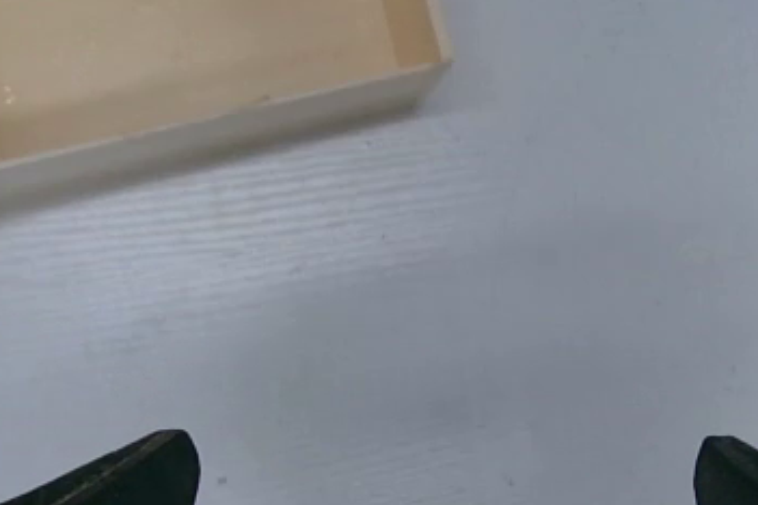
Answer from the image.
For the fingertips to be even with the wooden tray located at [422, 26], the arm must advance one hundred sixty-three millimetres.
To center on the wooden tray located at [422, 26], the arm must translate left.
